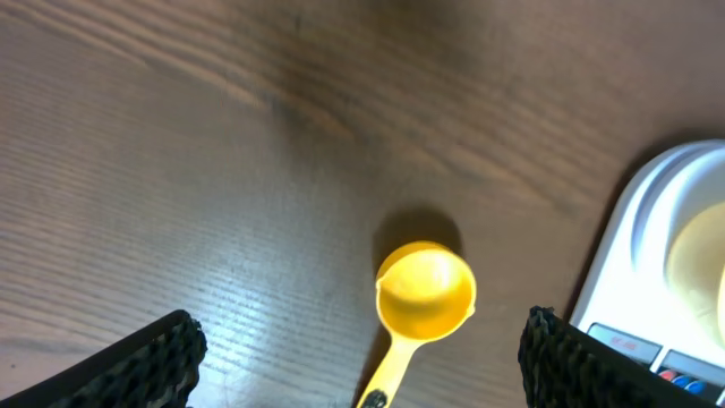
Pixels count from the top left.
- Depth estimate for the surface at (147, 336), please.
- Around 7.6 cm.
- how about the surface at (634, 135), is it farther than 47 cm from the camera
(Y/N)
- N.
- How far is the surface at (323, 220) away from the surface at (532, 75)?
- Around 18.6 cm.
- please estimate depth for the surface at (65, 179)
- Around 22.6 cm.
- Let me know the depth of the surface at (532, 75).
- Around 27.0 cm.
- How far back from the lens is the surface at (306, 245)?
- Around 25.3 cm.
